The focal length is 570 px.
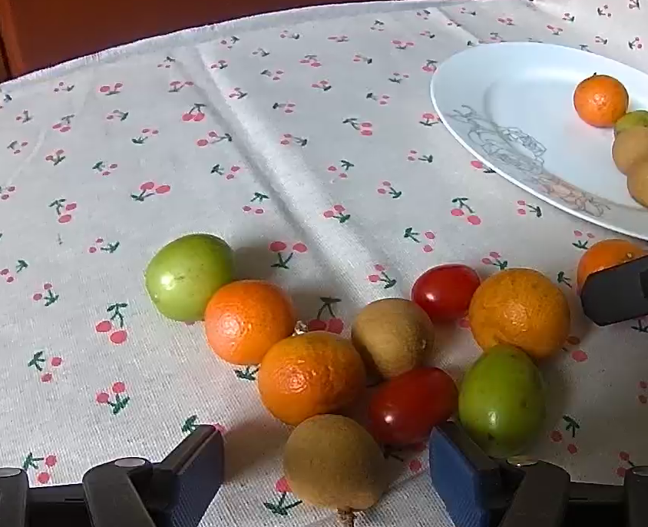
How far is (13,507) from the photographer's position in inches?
2.98

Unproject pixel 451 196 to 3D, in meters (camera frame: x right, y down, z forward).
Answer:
(0.058, -0.031, 0.254)

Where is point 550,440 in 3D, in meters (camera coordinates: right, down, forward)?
(0.072, 0.055, 0.165)

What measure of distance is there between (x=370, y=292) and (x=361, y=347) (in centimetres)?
4.0

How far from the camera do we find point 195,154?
271 millimetres

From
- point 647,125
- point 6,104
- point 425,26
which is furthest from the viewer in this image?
point 425,26

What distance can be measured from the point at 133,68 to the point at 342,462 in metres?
0.289

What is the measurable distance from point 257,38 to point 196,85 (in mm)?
72

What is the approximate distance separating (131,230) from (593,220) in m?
0.194

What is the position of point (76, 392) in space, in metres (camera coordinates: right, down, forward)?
(-0.082, 0.042, 0.174)

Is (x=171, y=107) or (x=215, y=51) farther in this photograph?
(x=215, y=51)

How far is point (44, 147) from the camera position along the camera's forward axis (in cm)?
27.7

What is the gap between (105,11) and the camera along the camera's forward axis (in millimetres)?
323

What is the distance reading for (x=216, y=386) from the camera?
0.179m

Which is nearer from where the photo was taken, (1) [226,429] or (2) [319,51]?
(1) [226,429]

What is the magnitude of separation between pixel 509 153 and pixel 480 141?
0.61 inches

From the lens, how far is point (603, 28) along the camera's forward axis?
1.350 feet

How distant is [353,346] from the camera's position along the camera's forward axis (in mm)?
168

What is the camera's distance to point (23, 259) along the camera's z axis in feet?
0.717

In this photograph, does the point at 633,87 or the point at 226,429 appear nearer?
the point at 226,429

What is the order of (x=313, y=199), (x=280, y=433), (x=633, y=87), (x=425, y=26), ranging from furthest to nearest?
(x=425, y=26)
(x=633, y=87)
(x=313, y=199)
(x=280, y=433)

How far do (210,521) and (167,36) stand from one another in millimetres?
309

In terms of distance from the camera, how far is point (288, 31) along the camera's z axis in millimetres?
374
